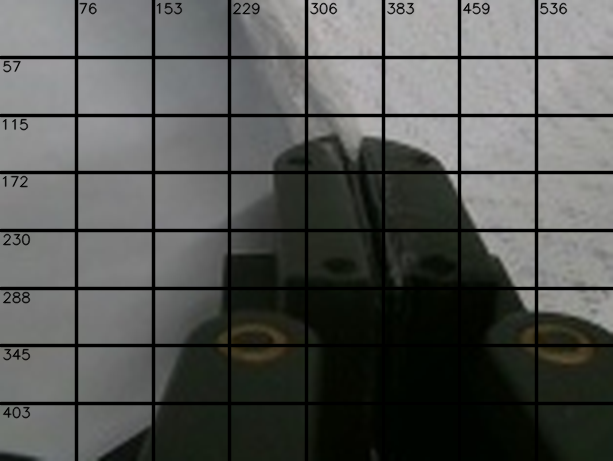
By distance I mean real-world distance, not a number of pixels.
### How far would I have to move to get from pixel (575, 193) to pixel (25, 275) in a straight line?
0.091 meters.

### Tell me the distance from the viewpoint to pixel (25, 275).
0.099 meters.

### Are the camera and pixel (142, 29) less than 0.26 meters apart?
Yes.

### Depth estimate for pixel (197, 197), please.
0.111 meters.

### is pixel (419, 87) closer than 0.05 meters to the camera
No.

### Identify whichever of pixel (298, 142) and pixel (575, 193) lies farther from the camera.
Pixel (575, 193).

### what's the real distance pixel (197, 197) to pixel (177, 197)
0.003 meters.

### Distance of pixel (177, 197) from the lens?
0.110 meters.

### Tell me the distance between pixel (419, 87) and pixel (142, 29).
0.042 meters.

